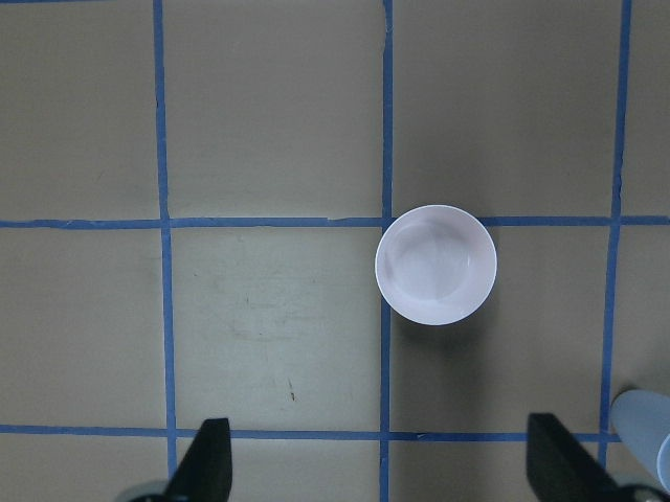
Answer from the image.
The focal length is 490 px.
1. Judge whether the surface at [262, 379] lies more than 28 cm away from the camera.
yep
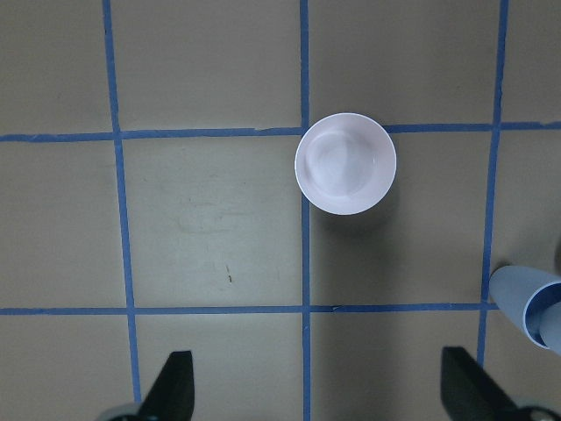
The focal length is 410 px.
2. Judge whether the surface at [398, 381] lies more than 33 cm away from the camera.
yep
